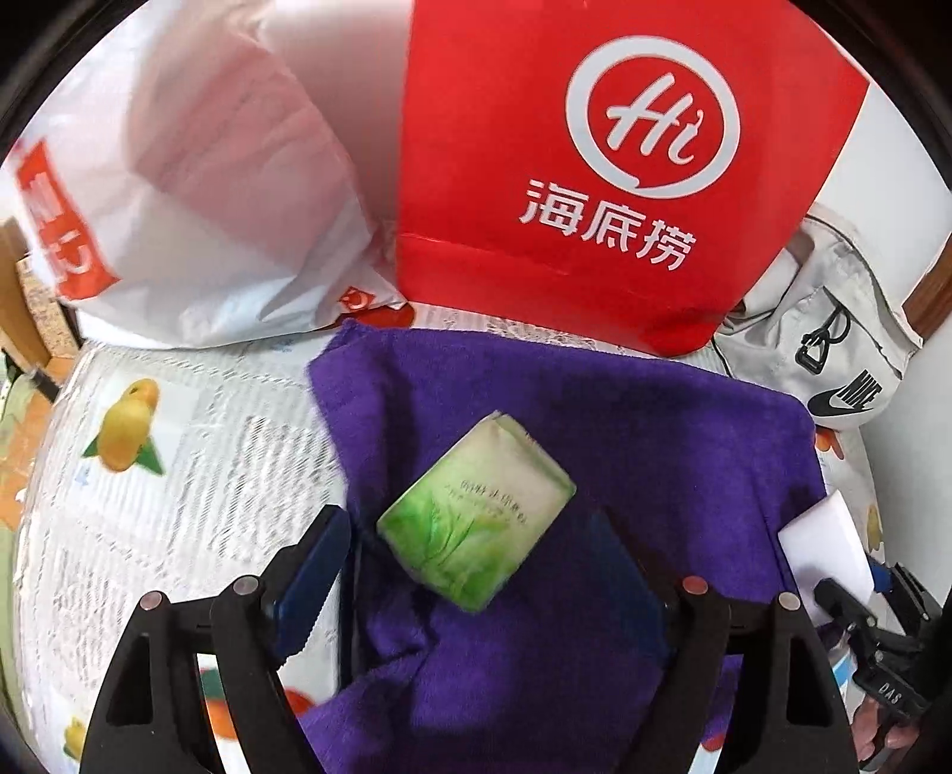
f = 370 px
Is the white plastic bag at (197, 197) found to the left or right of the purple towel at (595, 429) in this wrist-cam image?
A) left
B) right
A
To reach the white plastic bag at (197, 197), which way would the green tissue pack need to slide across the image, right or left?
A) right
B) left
B
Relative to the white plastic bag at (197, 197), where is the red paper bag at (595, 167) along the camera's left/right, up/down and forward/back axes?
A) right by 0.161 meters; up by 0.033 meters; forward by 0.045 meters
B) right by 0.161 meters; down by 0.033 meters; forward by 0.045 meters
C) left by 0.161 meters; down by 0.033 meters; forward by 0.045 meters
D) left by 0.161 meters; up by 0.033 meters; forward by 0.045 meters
A
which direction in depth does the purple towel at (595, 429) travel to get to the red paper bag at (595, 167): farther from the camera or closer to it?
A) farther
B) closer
B
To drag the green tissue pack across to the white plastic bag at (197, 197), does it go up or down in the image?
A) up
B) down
A
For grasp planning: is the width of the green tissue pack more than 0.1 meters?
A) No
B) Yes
A
